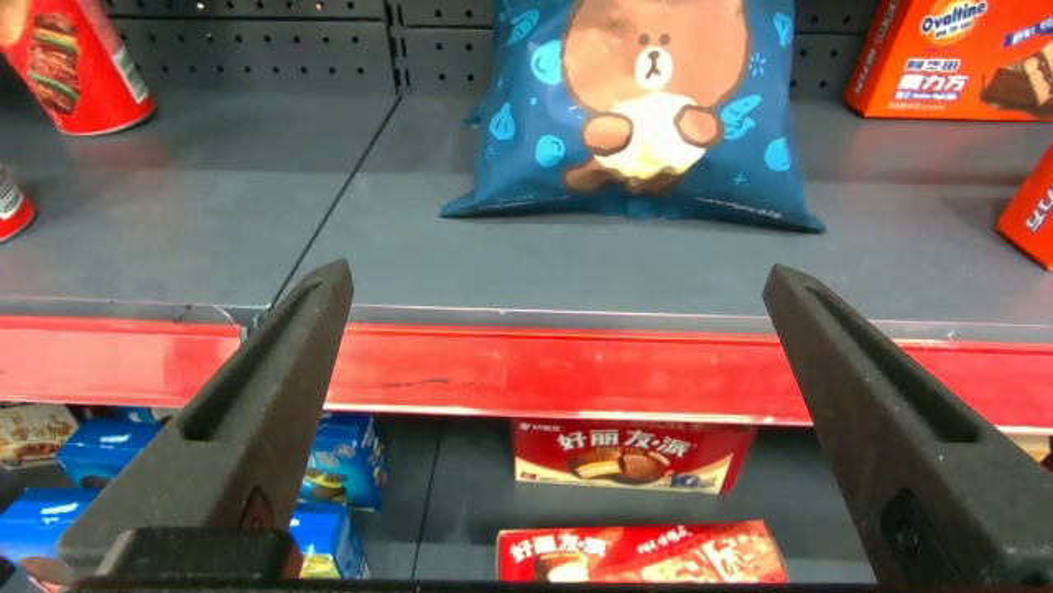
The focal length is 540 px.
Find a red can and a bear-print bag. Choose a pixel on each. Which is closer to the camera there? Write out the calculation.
Red can: pixel (63, 48), depth ≈ 35.0 cm
Bear-print bag: pixel (634, 116), depth ≈ 28.1 cm
Depths: 28.1 < 35.0
Answer: bear-print bag
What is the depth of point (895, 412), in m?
0.082
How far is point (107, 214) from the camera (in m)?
0.312
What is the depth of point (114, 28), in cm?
37.5
